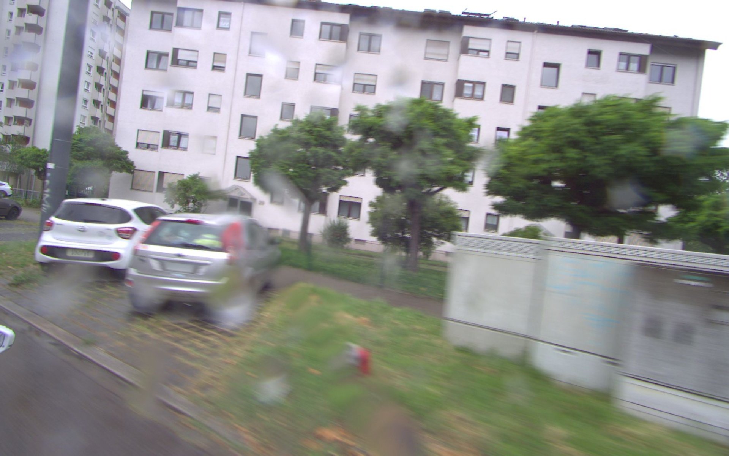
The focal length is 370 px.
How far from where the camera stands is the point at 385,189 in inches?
446

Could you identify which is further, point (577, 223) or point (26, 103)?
point (26, 103)

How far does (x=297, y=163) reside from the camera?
40.7 ft

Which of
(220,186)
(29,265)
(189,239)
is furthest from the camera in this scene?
(220,186)

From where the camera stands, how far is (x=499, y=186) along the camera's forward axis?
951cm

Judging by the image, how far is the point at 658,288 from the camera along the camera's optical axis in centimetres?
363

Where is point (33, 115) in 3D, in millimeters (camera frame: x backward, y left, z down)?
(-55852, 49605, -17566)

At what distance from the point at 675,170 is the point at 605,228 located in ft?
6.72

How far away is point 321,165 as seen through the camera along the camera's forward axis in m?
12.9

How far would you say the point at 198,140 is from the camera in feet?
84.1

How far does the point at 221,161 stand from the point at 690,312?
26.2m

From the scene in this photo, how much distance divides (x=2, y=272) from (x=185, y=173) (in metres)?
20.5

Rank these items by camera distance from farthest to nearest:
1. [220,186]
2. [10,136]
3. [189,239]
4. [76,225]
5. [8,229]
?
[10,136], [220,186], [8,229], [76,225], [189,239]

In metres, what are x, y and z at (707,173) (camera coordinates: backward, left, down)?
(-6.87, -6.25, -1.14)

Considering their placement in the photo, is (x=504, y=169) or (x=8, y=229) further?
(x=8, y=229)

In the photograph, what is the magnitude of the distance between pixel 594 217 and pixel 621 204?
68cm

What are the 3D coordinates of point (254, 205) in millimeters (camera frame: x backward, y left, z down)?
(-25468, 7570, -2133)

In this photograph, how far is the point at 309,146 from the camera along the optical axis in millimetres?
12888

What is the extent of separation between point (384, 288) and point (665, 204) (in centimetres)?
635

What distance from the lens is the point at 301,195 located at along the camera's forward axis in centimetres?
1442

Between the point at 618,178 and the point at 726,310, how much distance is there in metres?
5.02

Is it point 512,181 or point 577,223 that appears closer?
point 577,223

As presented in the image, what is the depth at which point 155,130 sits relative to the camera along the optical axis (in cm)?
2667
